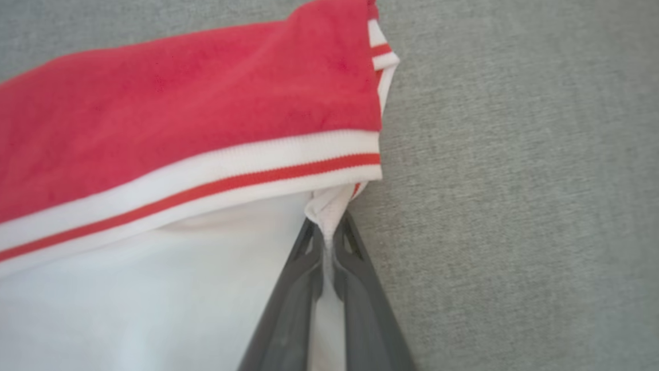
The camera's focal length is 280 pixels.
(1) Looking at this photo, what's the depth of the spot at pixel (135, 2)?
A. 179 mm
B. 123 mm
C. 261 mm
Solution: B
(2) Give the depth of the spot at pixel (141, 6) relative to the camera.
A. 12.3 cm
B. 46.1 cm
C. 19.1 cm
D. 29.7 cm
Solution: A
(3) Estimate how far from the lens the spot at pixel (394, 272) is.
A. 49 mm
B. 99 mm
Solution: B
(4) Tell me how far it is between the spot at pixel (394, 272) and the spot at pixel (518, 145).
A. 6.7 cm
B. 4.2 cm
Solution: A
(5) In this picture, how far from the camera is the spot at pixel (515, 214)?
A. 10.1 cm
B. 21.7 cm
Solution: A
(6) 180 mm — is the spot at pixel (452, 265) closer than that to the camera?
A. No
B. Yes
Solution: B
